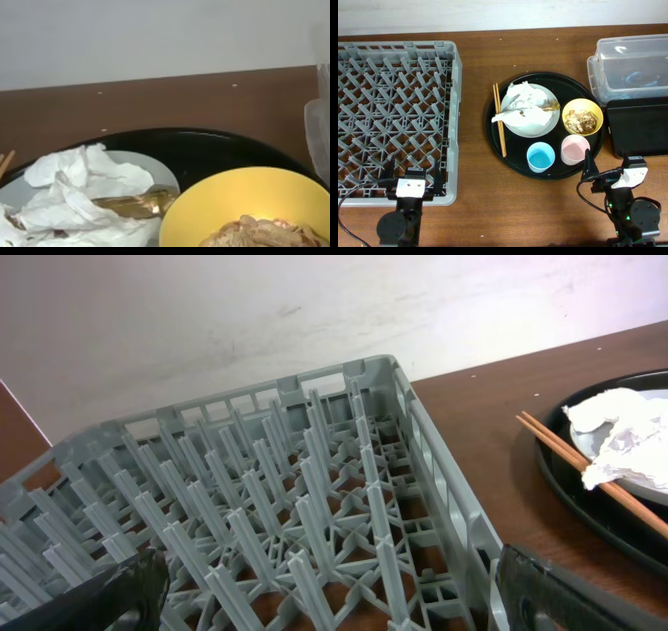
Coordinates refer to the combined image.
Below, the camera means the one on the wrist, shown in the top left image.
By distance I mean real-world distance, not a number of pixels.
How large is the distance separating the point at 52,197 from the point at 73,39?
1.156 feet

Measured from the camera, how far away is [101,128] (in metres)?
0.54

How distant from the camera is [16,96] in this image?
27.20 inches

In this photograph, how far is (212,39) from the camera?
1.981 ft

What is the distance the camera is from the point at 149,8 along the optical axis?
600 millimetres

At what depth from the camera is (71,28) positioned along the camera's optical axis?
2.104ft

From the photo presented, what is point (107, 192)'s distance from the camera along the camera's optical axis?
1.285ft

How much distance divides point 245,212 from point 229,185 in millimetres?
26

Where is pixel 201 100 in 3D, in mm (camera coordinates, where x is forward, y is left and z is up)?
(556, -50, 31)

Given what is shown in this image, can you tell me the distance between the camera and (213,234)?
31.8cm

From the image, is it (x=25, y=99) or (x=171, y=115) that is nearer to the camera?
(x=171, y=115)

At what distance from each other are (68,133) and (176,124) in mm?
139

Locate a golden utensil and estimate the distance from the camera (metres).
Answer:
(133, 202), 0.328 metres

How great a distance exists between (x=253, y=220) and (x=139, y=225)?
0.288ft

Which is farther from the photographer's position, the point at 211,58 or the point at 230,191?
the point at 211,58

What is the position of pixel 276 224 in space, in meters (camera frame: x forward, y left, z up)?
(0.307, -0.085, -0.077)

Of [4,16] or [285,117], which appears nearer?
[285,117]

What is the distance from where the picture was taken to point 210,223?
0.32 meters
